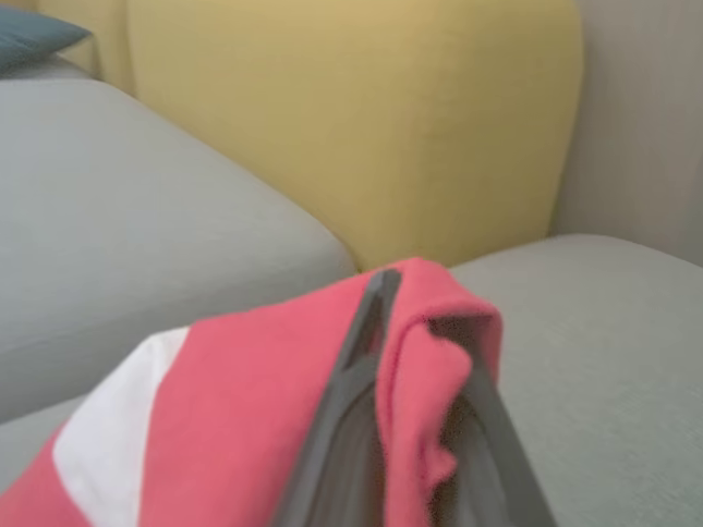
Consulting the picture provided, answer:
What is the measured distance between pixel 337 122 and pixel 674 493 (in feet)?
1.83

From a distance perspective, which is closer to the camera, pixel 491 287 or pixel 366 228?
pixel 491 287

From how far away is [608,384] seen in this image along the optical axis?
14.72 inches

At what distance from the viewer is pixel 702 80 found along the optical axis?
59.7 centimetres

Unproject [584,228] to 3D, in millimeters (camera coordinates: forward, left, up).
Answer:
(778, -355, 54)

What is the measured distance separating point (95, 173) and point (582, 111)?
2.249 feet

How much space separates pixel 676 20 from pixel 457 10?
29.3cm

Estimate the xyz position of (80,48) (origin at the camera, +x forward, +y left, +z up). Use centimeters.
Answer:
(165.4, 81.9, 65.4)

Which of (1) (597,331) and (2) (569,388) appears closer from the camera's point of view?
(2) (569,388)

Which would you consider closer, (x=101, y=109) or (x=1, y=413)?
(x=1, y=413)

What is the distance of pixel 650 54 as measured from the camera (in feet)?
2.10

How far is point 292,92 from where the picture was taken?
77.4 cm

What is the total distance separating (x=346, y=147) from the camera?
2.282ft

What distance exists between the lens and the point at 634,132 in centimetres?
68.2

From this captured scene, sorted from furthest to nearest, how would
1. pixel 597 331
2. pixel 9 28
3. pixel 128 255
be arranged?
pixel 9 28 → pixel 128 255 → pixel 597 331

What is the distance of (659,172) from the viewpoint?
668 millimetres

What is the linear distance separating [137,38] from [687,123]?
1.23 meters

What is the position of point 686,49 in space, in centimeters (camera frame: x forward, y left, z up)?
(60.3, -41.2, 26.5)

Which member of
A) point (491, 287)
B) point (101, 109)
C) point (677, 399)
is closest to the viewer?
point (677, 399)

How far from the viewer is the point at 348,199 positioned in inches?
28.15

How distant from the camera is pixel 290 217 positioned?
710mm

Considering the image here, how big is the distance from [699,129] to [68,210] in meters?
0.76

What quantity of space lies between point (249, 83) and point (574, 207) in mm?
561
